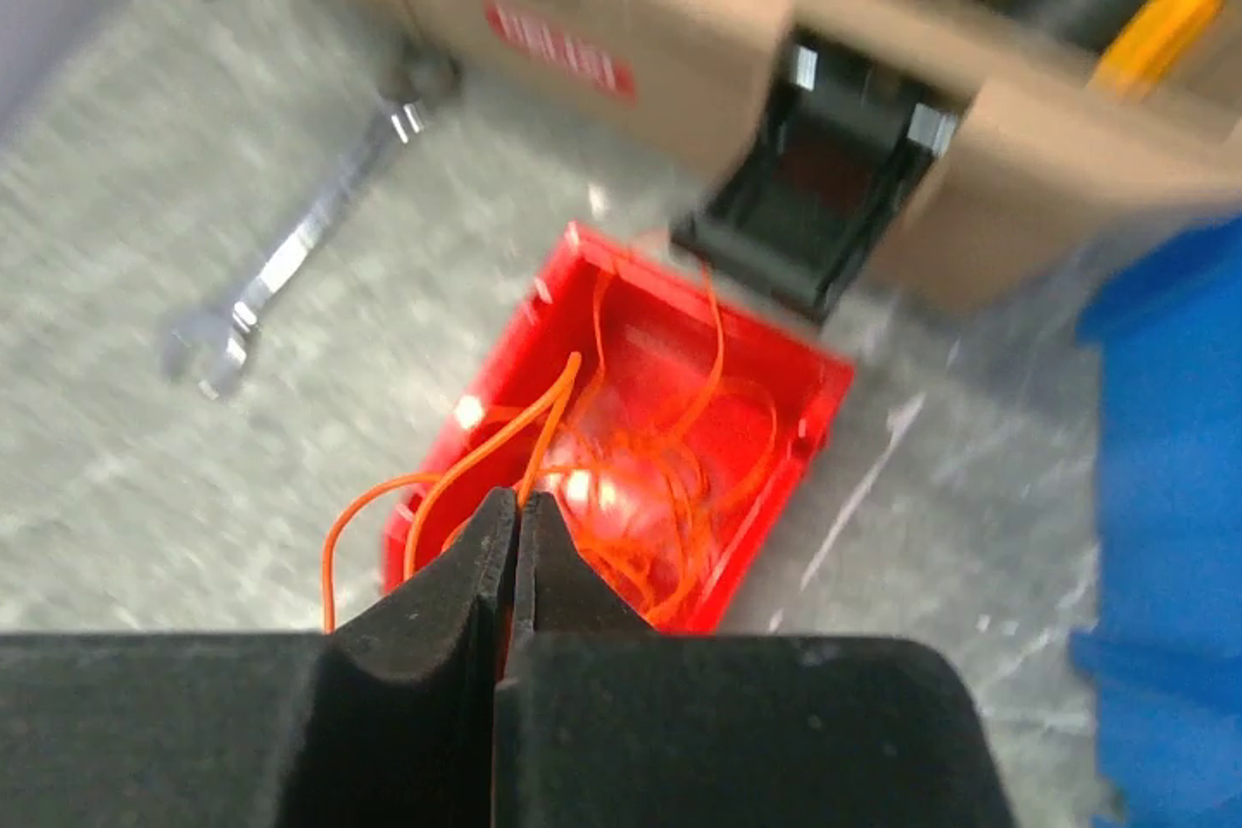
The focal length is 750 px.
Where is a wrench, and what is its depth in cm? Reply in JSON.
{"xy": [214, 328], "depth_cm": 39.4}
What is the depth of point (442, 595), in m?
0.090
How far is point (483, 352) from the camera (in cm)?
37.1
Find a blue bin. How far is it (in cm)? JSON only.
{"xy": [1173, 651], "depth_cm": 23.8}
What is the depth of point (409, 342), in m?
0.379
